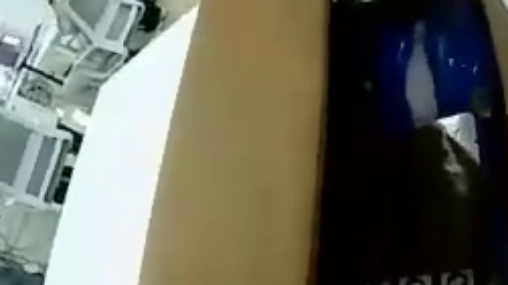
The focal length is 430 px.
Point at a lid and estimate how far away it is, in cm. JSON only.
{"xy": [239, 235], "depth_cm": 10.2}
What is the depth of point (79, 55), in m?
2.677
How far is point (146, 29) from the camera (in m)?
3.382
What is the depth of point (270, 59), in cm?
11.8
